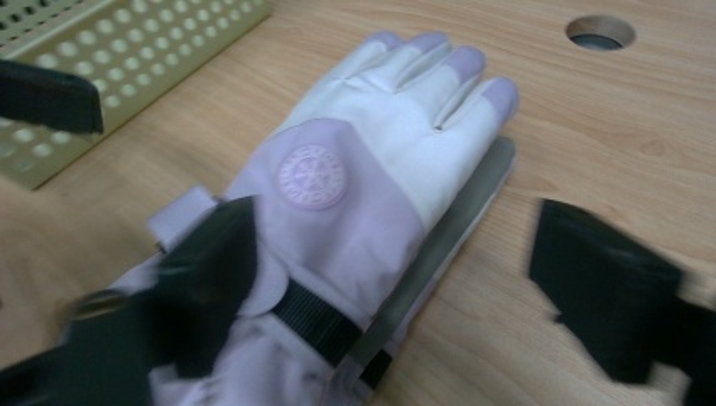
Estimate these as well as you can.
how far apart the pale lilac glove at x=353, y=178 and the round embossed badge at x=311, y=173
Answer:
18 millimetres
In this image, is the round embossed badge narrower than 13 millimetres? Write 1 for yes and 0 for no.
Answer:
0
